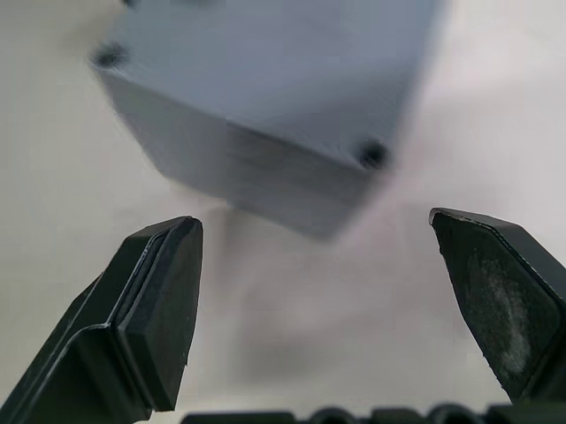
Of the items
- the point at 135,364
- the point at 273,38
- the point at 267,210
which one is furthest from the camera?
the point at 267,210

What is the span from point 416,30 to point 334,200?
49mm

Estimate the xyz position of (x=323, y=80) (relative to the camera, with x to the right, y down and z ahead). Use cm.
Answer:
(0.9, -3.1, 8.2)

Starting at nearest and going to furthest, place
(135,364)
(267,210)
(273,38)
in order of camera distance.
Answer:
(135,364), (273,38), (267,210)

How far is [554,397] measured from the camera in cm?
6.0

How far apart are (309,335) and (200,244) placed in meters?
0.048

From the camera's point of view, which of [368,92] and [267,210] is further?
[267,210]

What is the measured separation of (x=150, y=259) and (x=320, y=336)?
0.067 metres

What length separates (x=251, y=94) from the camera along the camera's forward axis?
0.077 metres

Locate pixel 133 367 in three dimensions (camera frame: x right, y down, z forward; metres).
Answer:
(-0.027, 0.028, 0.060)

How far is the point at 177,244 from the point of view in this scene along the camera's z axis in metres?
0.076

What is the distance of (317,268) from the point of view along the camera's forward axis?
12.3cm

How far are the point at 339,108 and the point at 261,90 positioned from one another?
18mm

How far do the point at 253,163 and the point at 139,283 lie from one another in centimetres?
4.2

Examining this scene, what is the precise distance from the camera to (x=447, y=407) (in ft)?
0.168

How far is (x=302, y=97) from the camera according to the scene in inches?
3.12

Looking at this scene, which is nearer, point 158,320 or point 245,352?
point 158,320

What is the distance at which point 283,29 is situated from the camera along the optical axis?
0.084 meters

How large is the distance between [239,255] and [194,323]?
3.9 centimetres

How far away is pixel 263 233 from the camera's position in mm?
127

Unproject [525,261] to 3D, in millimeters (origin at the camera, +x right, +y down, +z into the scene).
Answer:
(47, 10, 66)

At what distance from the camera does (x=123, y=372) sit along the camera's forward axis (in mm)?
60

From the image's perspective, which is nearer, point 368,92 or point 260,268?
point 368,92
